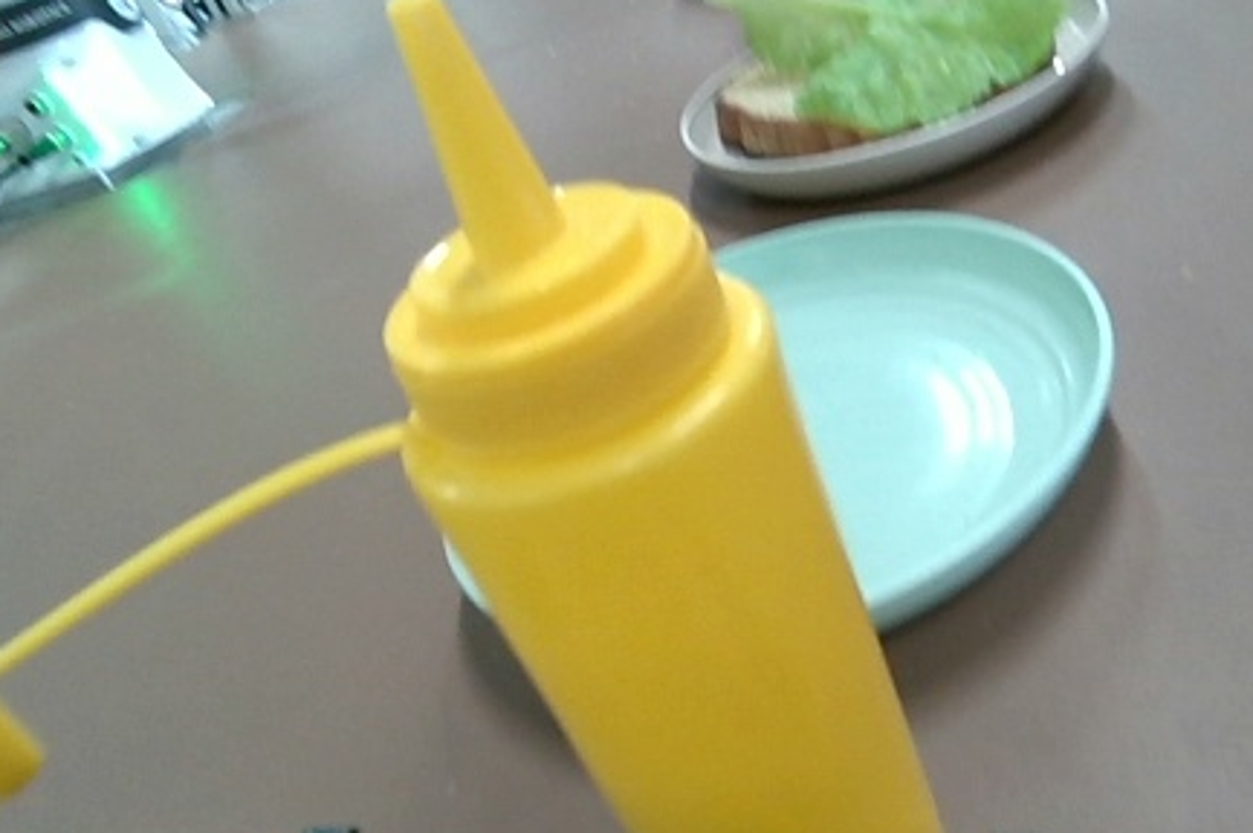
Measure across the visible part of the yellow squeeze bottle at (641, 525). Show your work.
Real size: about 4.3 cm
Opposite edges: (493, 615), (800, 430)
Size in the image = sqrt((800 - 493)^2 + (615 - 430)^2) = 358 px
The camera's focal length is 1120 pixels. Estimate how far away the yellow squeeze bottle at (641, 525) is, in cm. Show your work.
Distance = focal length * real size / size in the image = 1120 * 4.3 / 358 = 13.5 cm
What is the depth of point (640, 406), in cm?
11.7
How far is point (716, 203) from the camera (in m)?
0.51
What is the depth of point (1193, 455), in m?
0.29
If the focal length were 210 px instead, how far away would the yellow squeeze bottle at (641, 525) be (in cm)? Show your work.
Distance = focal length * real size / size in the image = 210 * 4.3 / 358 = 2.5 cm
